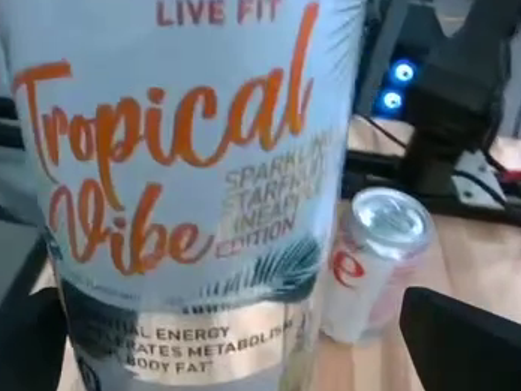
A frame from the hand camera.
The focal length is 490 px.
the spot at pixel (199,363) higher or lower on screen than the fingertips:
Lower
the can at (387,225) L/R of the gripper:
Right
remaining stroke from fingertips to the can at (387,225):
21 centimetres
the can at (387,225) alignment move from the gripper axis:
11 centimetres right and 6 centimetres down
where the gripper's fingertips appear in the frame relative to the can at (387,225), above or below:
Below
